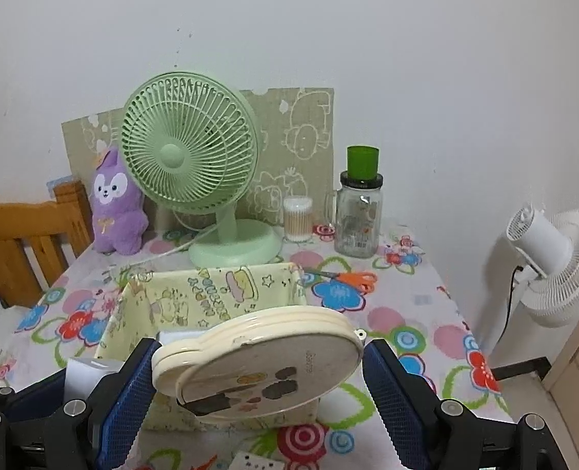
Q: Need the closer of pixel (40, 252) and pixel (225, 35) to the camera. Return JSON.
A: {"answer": "pixel (225, 35)"}
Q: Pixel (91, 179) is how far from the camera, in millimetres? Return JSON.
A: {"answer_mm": 623}
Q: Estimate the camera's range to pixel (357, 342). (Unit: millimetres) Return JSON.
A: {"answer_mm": 105}
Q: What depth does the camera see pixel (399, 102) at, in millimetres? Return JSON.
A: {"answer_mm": 574}
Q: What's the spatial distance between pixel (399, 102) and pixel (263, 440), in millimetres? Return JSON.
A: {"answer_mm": 615}
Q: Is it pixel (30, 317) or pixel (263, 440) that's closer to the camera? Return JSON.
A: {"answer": "pixel (263, 440)"}
